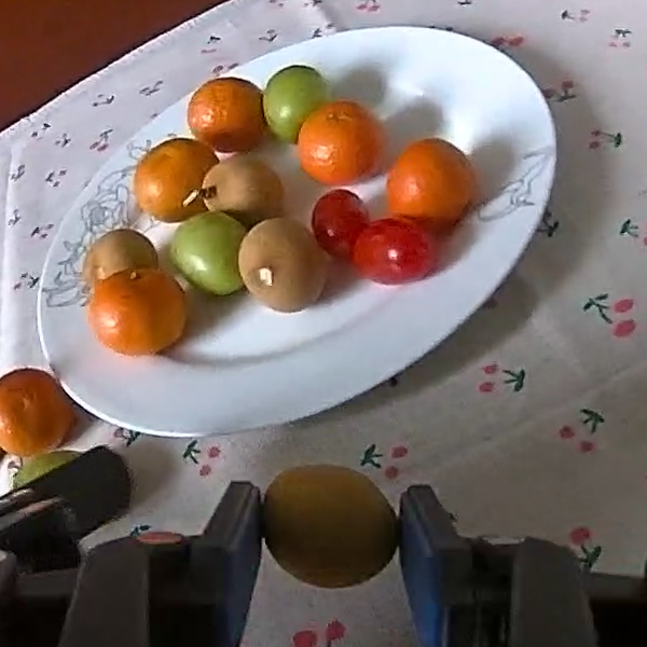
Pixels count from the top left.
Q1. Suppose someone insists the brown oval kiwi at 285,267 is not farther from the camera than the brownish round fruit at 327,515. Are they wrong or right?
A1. wrong

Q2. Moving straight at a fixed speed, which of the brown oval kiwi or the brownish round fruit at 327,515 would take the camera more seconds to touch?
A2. the brown oval kiwi

